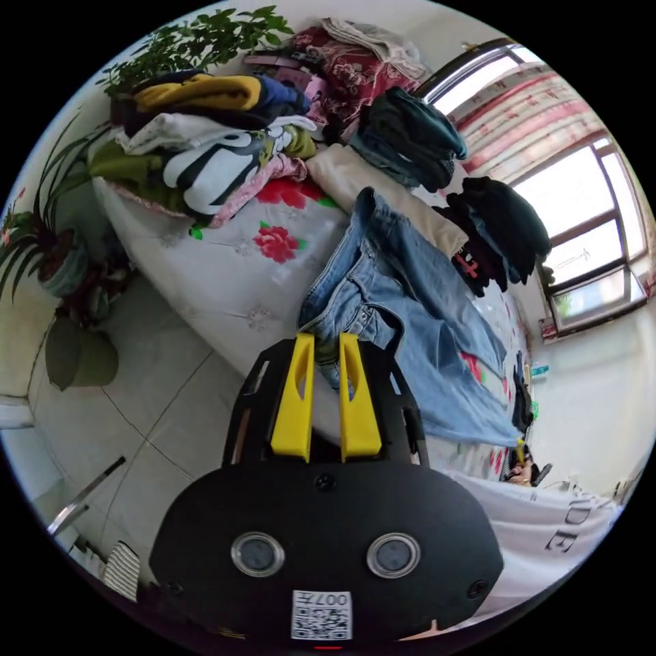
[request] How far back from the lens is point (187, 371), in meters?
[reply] around 0.852m
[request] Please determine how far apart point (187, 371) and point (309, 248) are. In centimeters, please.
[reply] around 96.1cm
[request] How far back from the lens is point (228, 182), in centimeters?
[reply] around 18.5cm
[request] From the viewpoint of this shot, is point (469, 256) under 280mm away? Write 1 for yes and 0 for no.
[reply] 0
